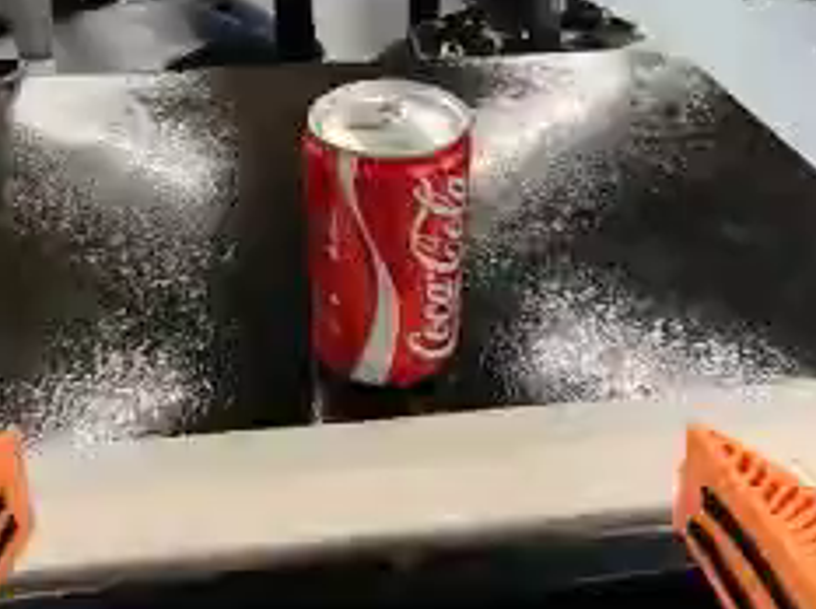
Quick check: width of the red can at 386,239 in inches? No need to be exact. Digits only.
2
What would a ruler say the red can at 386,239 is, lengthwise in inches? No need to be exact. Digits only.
4
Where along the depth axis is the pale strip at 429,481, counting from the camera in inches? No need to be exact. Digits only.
11
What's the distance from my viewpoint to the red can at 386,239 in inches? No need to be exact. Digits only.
11
